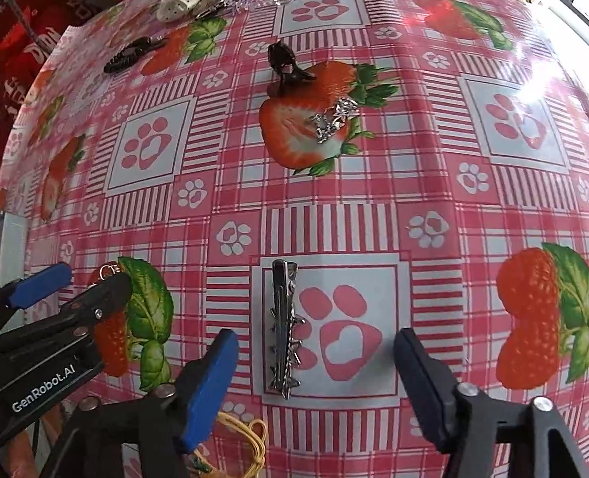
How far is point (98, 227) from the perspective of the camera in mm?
172

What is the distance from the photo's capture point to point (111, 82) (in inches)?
8.72

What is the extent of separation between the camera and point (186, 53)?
0.657 feet

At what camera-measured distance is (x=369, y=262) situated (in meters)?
0.13

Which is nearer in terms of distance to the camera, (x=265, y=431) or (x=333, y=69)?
(x=265, y=431)

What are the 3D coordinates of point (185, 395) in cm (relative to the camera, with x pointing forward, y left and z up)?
(6.9, 3.3, -4.5)

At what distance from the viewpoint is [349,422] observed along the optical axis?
4.39 inches

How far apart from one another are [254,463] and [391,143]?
0.18m

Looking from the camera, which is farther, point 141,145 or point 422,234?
point 141,145

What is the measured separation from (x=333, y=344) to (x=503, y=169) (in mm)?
133

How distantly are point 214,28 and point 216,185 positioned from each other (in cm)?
17.8

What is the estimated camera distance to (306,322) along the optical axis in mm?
127

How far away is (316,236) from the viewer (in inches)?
5.35

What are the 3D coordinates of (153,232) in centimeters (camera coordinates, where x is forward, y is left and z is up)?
(15.9, 8.6, 0.6)

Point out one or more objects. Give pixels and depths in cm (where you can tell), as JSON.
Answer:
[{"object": "silver spiked hair clip", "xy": [282, 329], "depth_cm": 12.3}, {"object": "yellow cord bracelet", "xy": [242, 449]}]

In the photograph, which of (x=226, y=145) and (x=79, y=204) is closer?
(x=226, y=145)

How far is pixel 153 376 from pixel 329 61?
8.96 inches

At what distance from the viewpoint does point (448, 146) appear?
13.3 cm
